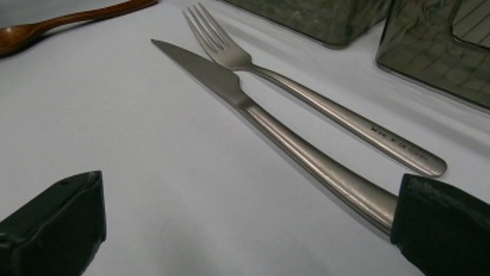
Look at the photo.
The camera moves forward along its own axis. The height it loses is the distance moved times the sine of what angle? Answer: approximately 48°
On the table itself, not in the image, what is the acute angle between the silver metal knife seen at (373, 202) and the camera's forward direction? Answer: approximately 34°
